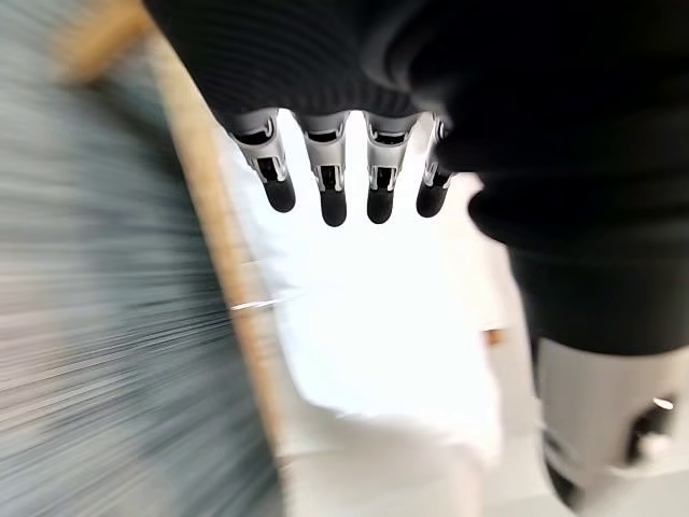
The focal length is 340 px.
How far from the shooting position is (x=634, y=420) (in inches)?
2.65

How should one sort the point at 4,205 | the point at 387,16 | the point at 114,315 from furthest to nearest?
the point at 114,315, the point at 4,205, the point at 387,16

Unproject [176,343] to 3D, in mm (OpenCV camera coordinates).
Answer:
(-377, 140, 724)

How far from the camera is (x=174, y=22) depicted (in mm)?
62

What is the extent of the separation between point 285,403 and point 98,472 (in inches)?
11.99

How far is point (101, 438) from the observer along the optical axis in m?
0.549

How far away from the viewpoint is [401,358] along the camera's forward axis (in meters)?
0.520

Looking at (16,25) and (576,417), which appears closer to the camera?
(576,417)

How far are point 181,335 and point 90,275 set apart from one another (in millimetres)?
217

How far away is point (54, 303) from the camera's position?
52.3cm

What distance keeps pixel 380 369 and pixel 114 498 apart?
1.588 feet

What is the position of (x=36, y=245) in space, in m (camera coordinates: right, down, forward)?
(-0.483, -0.050, 0.515)

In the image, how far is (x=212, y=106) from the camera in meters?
0.081

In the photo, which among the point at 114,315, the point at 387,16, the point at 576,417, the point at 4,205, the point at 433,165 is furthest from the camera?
the point at 114,315

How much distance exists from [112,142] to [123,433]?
0.552m

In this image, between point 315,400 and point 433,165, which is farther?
point 315,400

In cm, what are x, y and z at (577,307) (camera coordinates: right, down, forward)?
(4.2, 0.5, 6.3)

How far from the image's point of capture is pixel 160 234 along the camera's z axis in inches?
29.22

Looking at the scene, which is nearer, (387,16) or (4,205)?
(387,16)

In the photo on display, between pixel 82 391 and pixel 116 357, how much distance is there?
7.5 cm

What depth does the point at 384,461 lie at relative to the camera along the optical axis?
575mm

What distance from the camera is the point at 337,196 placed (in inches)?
6.60

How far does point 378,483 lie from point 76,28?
3.112 ft
